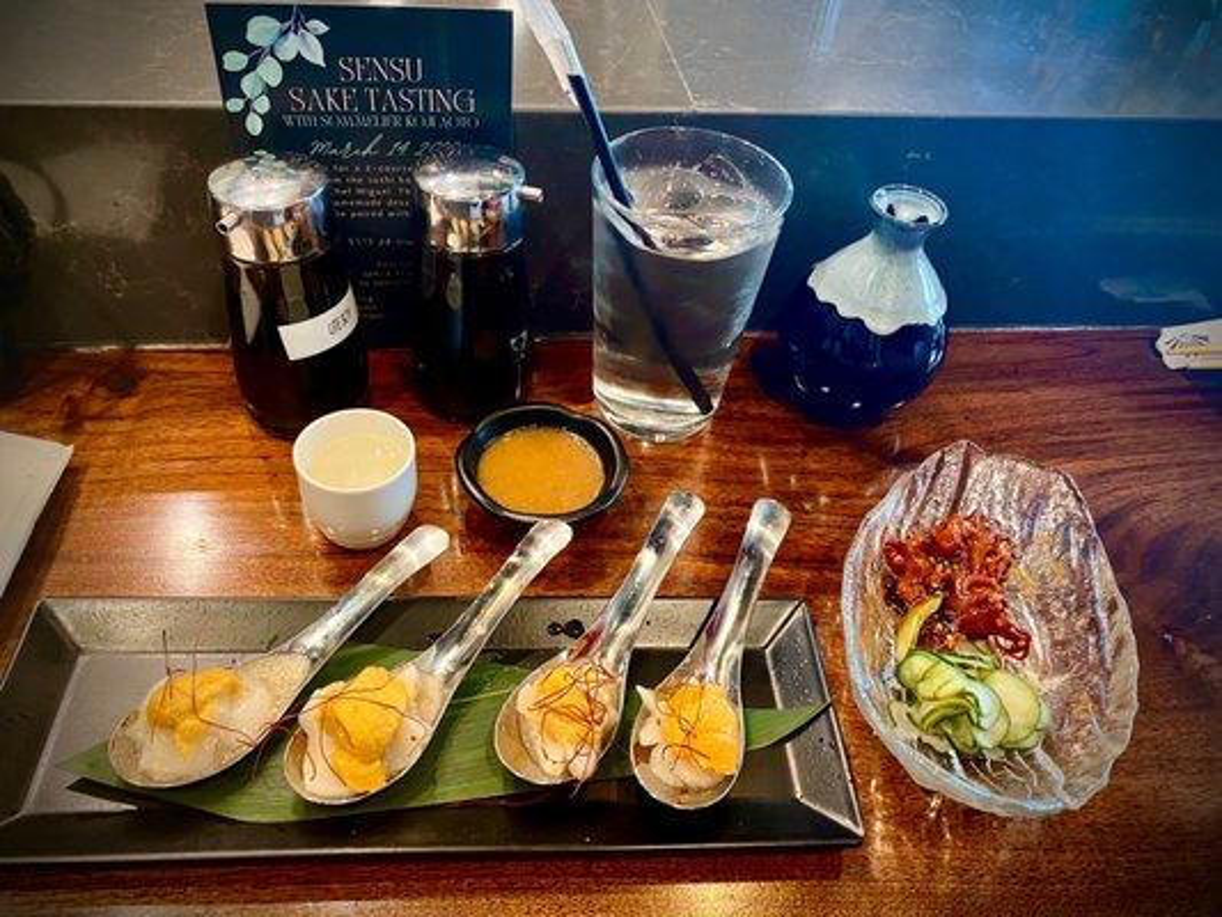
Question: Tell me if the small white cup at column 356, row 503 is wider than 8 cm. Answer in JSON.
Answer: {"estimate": false}

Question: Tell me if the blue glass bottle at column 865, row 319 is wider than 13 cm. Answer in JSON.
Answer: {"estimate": false}

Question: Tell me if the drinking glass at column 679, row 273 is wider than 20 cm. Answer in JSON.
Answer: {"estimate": false}

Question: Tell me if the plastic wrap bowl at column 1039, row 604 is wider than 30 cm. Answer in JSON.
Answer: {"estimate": false}

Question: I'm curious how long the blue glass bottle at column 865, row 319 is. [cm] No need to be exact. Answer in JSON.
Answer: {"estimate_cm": 12}

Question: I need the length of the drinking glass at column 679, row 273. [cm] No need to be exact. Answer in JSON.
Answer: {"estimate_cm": 15}

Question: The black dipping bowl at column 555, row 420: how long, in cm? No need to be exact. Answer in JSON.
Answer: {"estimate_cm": 8}

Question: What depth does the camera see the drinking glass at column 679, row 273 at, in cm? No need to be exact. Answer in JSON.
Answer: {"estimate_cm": 62}

